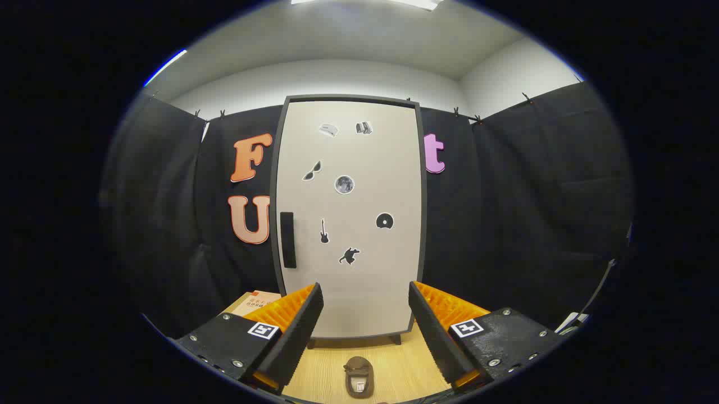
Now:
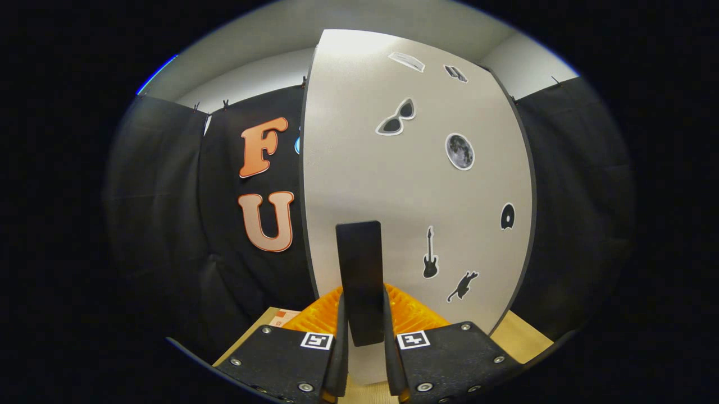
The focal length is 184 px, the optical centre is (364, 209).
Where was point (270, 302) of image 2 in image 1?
[245, 287]
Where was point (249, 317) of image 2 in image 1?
[225, 299]
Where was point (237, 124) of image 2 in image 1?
[231, 135]
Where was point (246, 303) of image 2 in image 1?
[226, 287]
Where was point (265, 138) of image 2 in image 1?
[253, 150]
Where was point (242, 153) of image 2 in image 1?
[234, 161]
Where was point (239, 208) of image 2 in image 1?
[228, 206]
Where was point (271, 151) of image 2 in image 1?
[257, 162]
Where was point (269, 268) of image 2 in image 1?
[248, 257]
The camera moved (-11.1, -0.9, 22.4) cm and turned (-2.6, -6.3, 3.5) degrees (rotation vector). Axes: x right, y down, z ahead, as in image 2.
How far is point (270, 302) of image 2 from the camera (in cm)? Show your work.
Same point in image 1: (245, 287)
Lens distortion: too large to triangulate
Depth ≈ 78.0 cm
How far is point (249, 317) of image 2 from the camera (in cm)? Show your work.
Same point in image 1: (225, 299)
Lens distortion: too large to triangulate
Depth ≈ 75.1 cm
